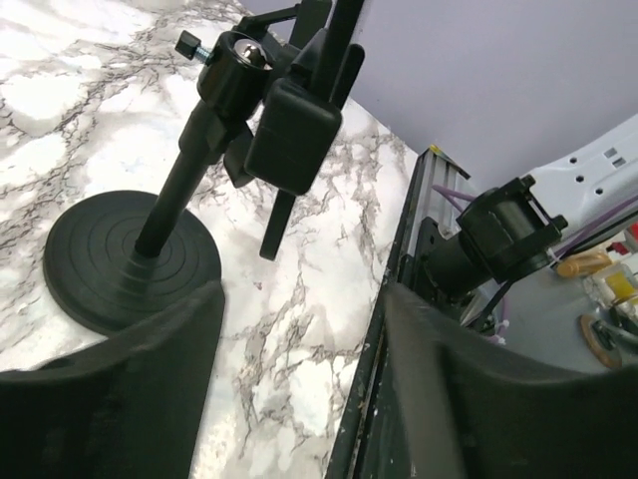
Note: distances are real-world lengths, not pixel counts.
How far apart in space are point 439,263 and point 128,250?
318 mm

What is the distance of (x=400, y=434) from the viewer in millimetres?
320

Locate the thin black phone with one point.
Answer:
[282, 220]

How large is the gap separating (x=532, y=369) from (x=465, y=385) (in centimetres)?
1.3

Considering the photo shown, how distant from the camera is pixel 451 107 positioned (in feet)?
2.065

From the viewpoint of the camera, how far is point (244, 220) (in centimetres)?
35.1

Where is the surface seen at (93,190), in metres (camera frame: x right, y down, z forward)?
(-0.167, -0.040, 0.284)

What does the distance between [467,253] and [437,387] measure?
0.350 metres

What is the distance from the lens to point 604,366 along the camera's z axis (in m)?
0.594

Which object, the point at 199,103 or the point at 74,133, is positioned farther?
the point at 74,133

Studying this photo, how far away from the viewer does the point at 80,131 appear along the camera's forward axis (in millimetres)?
304

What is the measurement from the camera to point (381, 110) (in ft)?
2.172

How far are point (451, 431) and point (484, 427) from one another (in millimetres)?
18

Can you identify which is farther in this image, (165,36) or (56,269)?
(165,36)

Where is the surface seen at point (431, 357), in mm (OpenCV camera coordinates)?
(26, 27, 92)

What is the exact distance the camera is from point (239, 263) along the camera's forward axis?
322 millimetres

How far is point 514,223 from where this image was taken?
0.362 meters

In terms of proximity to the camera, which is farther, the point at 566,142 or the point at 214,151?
the point at 566,142

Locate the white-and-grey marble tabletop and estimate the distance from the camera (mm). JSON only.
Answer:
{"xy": [60, 120], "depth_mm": 300}
